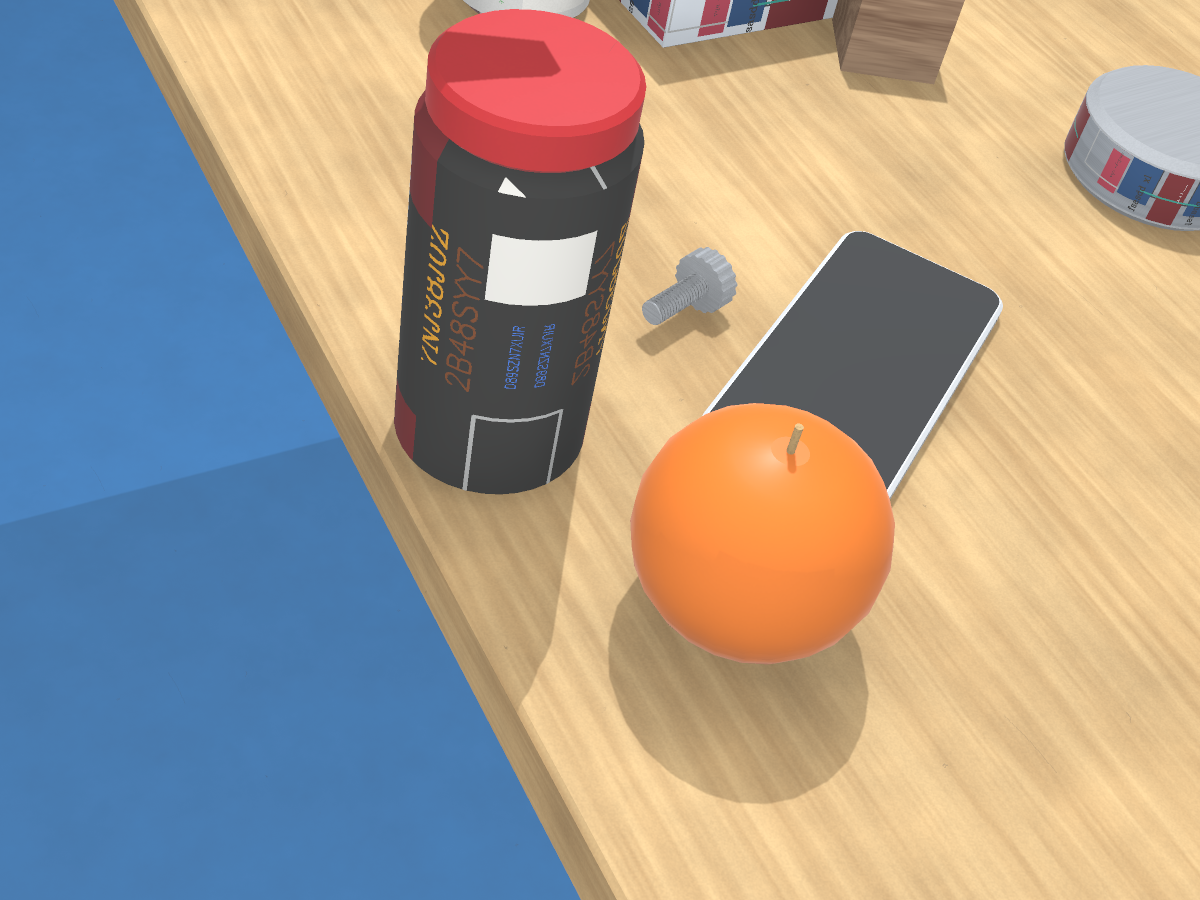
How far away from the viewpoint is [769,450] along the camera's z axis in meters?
0.414

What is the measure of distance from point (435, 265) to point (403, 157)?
0.651 feet

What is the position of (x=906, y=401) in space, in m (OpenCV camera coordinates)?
(0.112, -0.018, 0.533)

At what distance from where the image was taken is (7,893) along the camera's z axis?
1.232 m

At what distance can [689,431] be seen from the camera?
43.1cm

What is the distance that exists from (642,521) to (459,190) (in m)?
0.109

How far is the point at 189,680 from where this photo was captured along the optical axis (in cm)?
139.7

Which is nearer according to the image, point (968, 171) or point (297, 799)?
point (968, 171)

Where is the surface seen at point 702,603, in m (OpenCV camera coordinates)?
(0.029, 0.043, 0.412)

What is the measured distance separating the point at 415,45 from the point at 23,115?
4.847 ft

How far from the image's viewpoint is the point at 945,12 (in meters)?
0.673

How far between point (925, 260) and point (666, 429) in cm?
15.0

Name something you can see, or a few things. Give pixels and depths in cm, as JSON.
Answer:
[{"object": "phone", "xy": [871, 348], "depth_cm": 55.0}]

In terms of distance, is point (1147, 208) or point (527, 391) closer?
point (527, 391)

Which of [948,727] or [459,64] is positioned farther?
[948,727]

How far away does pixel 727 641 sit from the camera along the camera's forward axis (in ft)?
1.372

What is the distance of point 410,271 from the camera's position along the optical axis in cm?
43.2

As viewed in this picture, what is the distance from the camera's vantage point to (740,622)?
41.1cm
